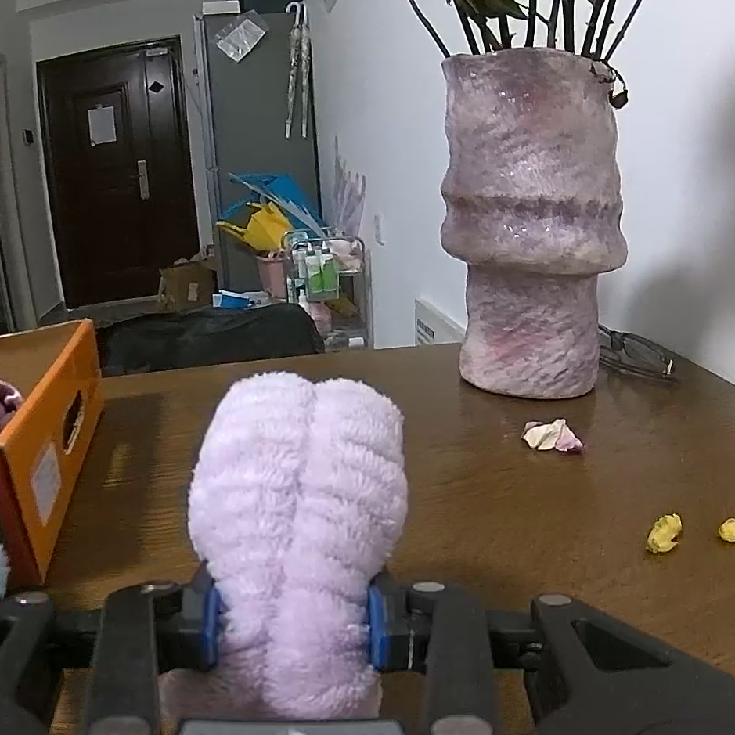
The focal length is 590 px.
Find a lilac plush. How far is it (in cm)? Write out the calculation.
Location: (300, 509)
Endpoints: (189, 539), (383, 567)
Size in pixels = √((383 - 189)² + (567 - 539)²) = 196 px
Actual size ≈ 4.2 cm
Distance from the camera = focal length · actual size / size in pixels = 590 · 4.2 / 196 = 12.6 cm
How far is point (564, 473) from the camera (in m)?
0.299
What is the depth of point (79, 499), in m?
0.315
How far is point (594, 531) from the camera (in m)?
0.249
